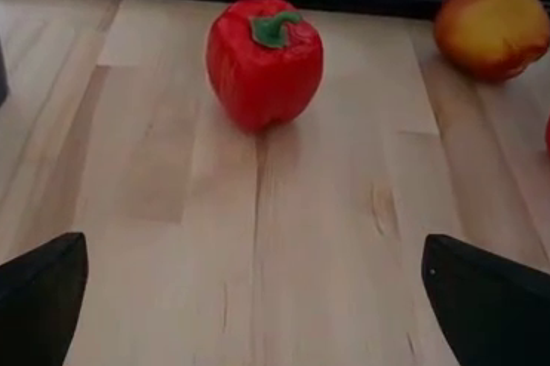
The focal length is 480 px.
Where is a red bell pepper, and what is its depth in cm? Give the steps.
Position in the image: (264, 43)
Opposite edges: (246, 0), (284, 120)
Size in pixels = sqrt((284 - 246)^2 + (120 - 0)^2) = 126 px
Physical size: about 8.5 cm
Distance from the camera = focal length * physical size / size in pixels = 480 * 8.5 / 126 = 32.4 cm
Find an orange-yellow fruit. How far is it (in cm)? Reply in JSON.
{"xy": [491, 22], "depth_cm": 37.9}
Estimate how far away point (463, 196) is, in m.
0.33
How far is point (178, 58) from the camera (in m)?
0.41
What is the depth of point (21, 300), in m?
0.08
